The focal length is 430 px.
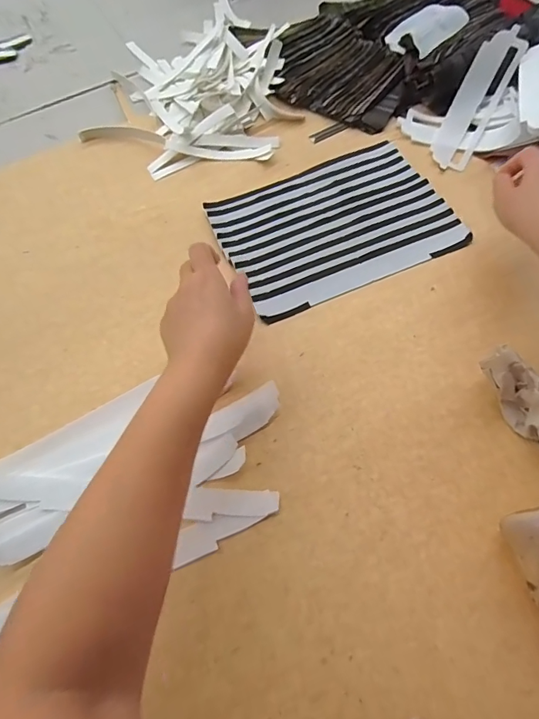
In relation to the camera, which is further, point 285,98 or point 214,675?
point 285,98

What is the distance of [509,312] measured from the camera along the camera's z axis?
1.443 ft

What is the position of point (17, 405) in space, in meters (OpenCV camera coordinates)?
(-0.242, 0.044, 0.411)

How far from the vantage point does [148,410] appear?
11.12 inches

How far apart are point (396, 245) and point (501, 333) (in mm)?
150

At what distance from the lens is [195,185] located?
532 millimetres

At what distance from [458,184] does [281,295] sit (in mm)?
263

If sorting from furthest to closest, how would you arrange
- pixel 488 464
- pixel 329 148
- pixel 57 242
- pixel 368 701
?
pixel 329 148 > pixel 57 242 > pixel 488 464 > pixel 368 701

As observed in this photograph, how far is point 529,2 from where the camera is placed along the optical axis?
1.931ft

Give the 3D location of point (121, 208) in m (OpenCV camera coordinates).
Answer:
(-0.182, -0.185, 0.526)

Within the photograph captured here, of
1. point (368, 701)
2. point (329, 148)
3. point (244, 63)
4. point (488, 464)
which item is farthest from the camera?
point (244, 63)

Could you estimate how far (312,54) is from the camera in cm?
59.6

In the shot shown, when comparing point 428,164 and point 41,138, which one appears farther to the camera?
point 41,138

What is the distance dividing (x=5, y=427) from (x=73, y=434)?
71mm

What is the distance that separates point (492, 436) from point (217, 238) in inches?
13.76

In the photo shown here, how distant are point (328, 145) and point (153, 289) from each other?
0.983 ft

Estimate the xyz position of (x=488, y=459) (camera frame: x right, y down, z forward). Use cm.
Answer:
(19.3, 8.8, 37.7)

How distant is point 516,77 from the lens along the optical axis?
1.709ft

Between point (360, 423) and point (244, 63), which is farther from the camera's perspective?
point (244, 63)

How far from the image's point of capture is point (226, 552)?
13.89 inches

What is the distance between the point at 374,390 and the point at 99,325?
0.292 m

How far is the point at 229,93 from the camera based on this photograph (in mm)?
573

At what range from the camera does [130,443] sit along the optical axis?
0.271m
